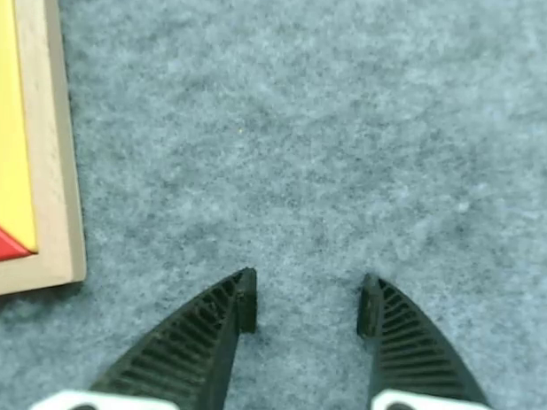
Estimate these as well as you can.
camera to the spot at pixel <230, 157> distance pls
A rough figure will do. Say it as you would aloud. Thirteen centimetres.
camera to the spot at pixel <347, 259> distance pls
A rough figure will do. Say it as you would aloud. Twelve centimetres.
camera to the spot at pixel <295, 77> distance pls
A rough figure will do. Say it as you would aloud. Thirteen centimetres.
